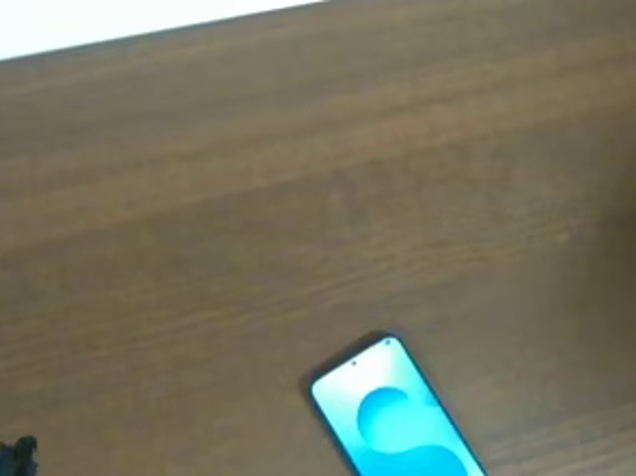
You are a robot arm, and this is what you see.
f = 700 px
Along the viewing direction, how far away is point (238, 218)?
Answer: It's 52.7 cm away.
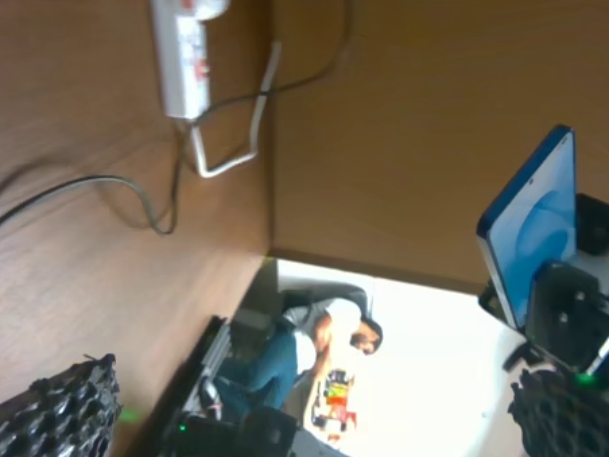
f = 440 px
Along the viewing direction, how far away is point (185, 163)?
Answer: It's 53.8 cm away.
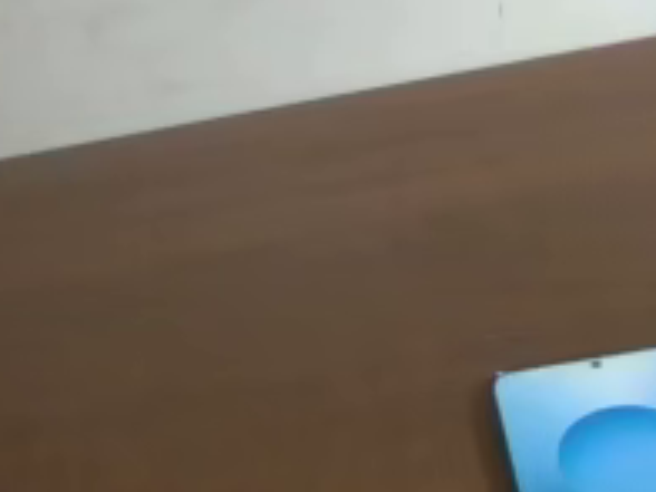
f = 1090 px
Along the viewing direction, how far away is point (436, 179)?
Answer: It's 52.3 cm away.
